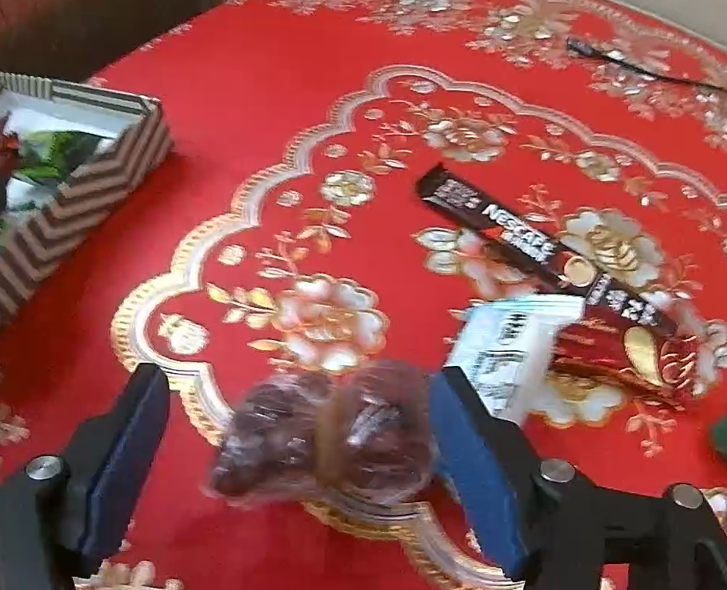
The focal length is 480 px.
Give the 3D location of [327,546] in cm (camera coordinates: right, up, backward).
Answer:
(-1.0, -8.8, -15.2)

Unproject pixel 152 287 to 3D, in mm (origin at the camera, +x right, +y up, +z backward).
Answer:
(-99, 2, -213)

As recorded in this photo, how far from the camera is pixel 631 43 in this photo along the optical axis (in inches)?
14.55

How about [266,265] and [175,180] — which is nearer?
[266,265]

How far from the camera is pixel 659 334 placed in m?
0.184

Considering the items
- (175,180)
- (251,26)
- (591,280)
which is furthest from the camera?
(251,26)

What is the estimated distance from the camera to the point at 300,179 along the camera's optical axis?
25.4 cm

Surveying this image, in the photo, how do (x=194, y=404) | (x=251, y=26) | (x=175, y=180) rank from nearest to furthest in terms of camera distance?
(x=194, y=404)
(x=175, y=180)
(x=251, y=26)

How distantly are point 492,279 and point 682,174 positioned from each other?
174 mm

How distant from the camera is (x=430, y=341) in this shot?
198mm

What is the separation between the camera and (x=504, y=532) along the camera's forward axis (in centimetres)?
7.4

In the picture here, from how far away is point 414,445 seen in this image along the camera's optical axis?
5.47 inches

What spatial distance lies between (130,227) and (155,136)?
5.7 cm

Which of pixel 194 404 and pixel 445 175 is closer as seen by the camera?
pixel 194 404

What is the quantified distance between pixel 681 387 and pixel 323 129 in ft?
0.784

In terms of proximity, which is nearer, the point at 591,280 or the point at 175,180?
the point at 591,280

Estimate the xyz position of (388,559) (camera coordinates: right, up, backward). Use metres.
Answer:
(0.011, -0.091, -0.149)

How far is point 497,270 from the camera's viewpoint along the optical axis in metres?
0.219

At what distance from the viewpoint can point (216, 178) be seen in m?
0.257

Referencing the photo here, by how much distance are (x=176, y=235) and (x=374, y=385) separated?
0.470 feet

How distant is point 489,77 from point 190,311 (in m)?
0.259

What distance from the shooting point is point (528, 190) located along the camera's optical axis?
0.817 feet

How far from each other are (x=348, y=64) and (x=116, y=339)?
0.827 ft
